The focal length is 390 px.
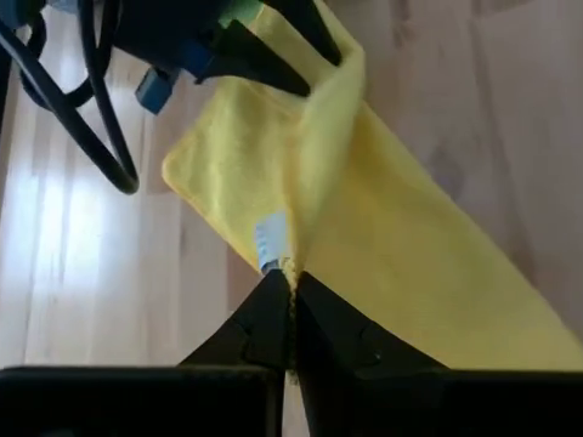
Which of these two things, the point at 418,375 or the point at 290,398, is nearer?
the point at 418,375

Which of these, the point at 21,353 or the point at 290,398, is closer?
the point at 290,398

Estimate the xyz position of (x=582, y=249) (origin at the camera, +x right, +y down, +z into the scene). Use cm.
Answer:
(14.1, 1.5, 20.2)

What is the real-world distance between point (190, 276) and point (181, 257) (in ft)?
0.054

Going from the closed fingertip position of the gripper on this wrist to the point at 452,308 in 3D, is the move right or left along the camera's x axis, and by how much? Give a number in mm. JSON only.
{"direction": "right", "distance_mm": 82}

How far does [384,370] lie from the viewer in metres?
0.059

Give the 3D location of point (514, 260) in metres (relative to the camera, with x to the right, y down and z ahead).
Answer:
(0.114, 0.022, 0.211)

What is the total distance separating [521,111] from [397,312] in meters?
0.130

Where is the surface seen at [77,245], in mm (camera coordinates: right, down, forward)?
(-196, 25, 343)

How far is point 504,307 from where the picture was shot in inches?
8.12

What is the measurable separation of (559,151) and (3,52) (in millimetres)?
584

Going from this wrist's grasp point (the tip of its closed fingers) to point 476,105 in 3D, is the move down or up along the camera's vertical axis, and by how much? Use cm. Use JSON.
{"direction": "up", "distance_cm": 8.6}

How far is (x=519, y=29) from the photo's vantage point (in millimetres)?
236

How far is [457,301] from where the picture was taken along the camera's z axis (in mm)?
212

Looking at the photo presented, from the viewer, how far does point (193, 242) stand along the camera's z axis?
29.3 cm

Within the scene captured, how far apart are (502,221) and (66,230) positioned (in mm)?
352

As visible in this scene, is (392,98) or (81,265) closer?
(392,98)

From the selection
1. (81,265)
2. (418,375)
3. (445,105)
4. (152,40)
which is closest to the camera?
(418,375)

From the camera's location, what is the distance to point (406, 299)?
0.214 meters

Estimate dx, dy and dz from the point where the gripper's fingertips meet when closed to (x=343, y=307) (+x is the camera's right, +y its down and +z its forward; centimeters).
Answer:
(0.9, -0.2, -2.8)

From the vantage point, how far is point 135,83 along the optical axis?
35.9 centimetres

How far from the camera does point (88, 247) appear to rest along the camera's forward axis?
0.337m

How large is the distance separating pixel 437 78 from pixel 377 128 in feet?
0.158

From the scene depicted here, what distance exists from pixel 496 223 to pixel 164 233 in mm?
228

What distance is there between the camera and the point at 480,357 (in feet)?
0.667

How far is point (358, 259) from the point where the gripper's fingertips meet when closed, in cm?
11.6

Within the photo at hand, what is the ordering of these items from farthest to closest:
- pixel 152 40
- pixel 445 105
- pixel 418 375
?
pixel 445 105 > pixel 152 40 > pixel 418 375
